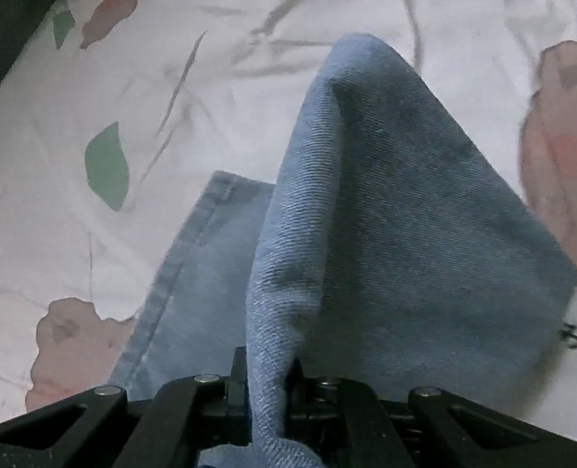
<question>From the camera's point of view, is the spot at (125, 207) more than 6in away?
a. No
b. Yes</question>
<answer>b</answer>
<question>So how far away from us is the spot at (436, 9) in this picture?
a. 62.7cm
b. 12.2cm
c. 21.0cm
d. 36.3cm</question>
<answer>d</answer>
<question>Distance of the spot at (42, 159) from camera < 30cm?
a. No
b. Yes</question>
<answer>a</answer>
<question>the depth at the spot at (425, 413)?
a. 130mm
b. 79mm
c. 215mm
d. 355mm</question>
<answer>b</answer>
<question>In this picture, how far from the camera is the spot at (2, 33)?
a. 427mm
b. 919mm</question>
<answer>a</answer>
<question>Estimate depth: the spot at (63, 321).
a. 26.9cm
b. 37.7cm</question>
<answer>b</answer>
